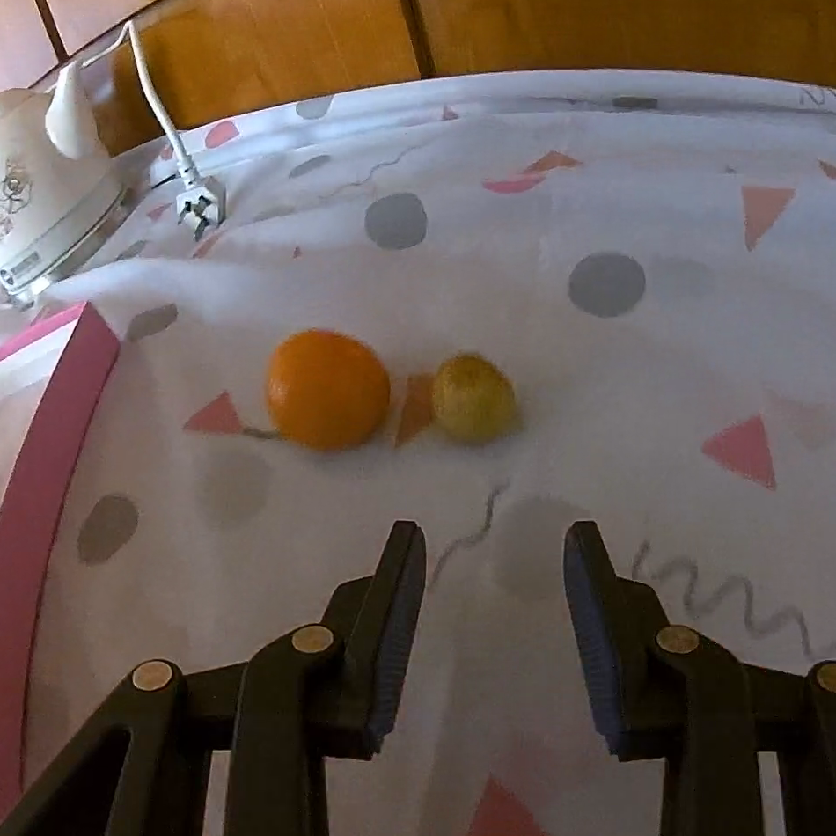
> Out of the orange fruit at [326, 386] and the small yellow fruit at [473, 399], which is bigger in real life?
orange fruit
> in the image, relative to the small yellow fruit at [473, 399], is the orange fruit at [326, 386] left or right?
left
